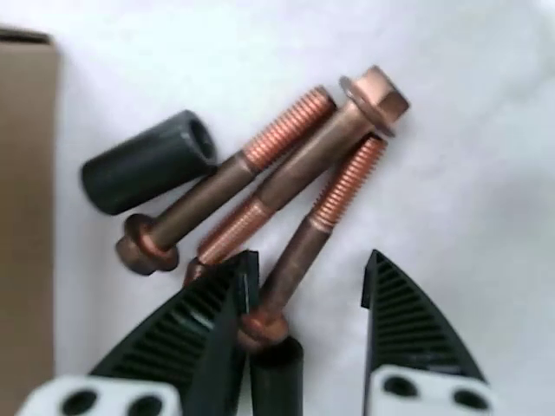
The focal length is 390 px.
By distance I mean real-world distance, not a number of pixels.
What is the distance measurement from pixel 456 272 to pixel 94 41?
5.14 inches

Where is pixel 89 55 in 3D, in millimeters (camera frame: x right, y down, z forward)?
(-55, -44, 114)

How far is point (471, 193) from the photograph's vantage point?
118 millimetres

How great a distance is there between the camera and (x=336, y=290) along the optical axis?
133 mm

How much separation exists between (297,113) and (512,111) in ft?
0.196

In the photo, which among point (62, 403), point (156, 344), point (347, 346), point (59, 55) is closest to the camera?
point (62, 403)

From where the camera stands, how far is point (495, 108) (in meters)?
0.109

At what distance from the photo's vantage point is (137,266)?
116 millimetres

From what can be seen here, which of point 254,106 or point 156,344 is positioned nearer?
point 156,344

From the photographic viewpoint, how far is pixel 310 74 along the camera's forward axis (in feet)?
0.362

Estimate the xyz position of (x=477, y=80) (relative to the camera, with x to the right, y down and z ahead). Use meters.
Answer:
(0.054, -0.035, 0.107)

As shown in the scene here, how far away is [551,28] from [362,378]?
4.89 inches

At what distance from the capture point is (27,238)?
0.116 m

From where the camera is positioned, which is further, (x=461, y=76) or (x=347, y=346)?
(x=347, y=346)

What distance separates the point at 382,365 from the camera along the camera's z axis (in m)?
0.083

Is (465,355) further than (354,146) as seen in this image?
No

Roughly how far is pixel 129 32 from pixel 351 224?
0.086 m

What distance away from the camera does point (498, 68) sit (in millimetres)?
106

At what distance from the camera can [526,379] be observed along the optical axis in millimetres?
138

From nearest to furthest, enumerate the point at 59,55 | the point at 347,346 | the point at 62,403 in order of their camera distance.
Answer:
the point at 62,403 → the point at 59,55 → the point at 347,346

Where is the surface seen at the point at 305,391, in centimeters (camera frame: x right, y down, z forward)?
(1.0, 7.0, 14.8)

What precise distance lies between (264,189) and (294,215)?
0.054 ft

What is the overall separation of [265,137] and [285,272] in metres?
0.042
